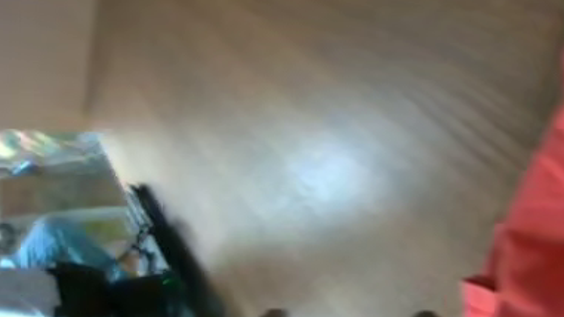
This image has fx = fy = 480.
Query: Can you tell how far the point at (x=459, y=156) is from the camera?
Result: 0.28 metres
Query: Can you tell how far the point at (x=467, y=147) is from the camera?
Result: 0.27 metres
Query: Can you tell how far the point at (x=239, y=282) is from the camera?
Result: 0.50 metres
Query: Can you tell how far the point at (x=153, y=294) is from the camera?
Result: 0.56 metres
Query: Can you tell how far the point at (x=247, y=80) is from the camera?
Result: 0.48 metres
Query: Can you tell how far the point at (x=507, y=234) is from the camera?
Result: 0.22 metres
